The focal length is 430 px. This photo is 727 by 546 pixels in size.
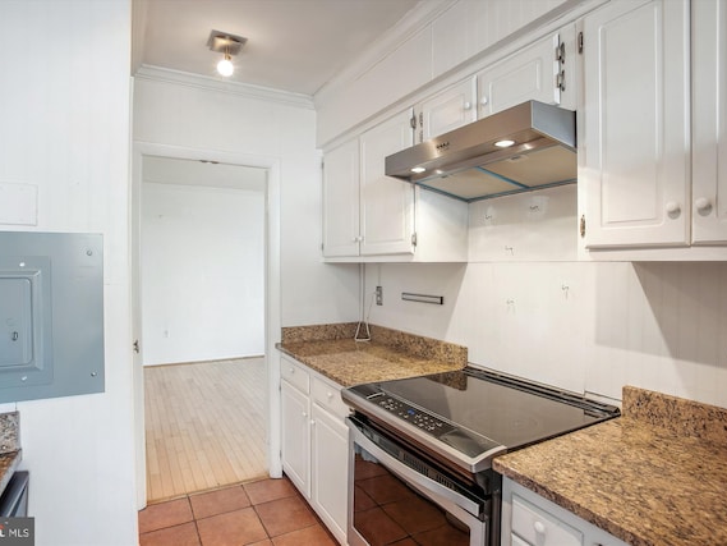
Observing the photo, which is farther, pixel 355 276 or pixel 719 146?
pixel 355 276

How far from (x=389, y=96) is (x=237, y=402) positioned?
11.5 ft

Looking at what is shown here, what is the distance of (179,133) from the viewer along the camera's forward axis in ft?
8.60

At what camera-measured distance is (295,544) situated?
217 cm

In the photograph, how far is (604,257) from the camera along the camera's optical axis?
1.25 meters

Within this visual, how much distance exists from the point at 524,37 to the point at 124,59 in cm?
131

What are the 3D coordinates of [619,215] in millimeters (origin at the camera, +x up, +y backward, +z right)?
(159, -1203, 706)

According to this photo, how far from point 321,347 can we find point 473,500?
1.67 metres

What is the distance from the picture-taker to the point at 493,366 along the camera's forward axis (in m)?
2.03

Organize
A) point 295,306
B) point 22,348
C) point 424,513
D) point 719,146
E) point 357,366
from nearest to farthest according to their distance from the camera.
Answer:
point 719,146 < point 22,348 < point 424,513 < point 357,366 < point 295,306

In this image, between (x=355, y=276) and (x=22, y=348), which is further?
(x=355, y=276)

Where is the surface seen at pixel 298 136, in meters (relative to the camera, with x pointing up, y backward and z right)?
(0.95, -2.97, -0.45)

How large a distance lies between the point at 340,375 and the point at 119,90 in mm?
1430

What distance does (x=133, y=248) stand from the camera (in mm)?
2468

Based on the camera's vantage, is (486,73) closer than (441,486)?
No

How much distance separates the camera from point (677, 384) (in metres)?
1.36

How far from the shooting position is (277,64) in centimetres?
249

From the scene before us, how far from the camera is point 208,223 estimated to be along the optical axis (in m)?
6.17

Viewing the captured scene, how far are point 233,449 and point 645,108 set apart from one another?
3305mm

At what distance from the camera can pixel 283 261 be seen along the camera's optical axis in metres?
2.92

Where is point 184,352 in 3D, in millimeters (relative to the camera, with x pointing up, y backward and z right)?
(-1126, -6047, -2546)

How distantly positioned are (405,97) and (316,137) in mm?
1065

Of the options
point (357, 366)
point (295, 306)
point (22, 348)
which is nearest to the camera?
point (22, 348)
